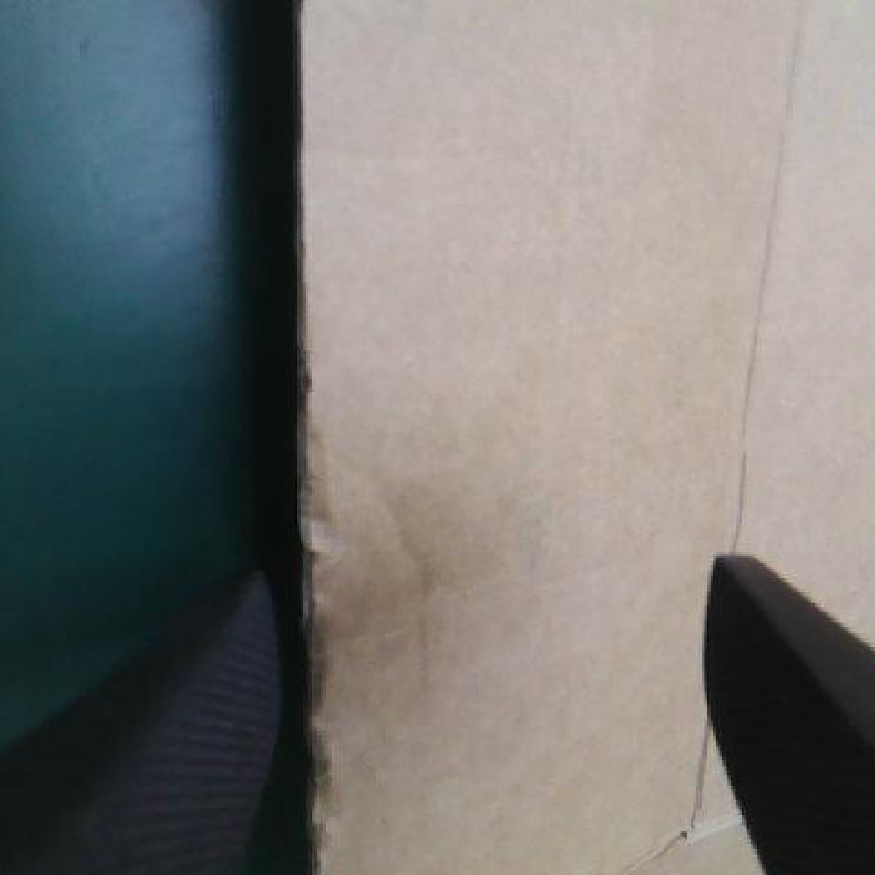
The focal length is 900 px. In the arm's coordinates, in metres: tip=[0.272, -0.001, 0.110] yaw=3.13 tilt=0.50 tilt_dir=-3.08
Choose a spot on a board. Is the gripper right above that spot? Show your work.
Board: at (545, 274)
Where the gripper would land: (408, 544)
Offset right in the image: about 0.029 m
Offset up in the image: about 0.040 m
Image right, in the arm's axes = (cos(yaw), sin(yaw)) = (cos(3.13), sin(3.13)) = (-1.000, 0.012)
Image up, in the arm's axes = (-sin(yaw), cos(yaw)) = (-0.012, -1.000)
Move = offset right * image right + offset up * image up = 0.029 * (-1.000, 0.012) + 0.040 * (-0.012, -1.000) = (-0.029, -0.040) m
Target = tip + move = (0.272, -0.001) + (-0.029, -0.040) = (0.243, -0.041) m
Distance to move = sqrt((-0.029)^2 + (-0.040)^2) = 0.049 m
Lined up (within 0.02 m)? 0.049 >= 0.02, so no
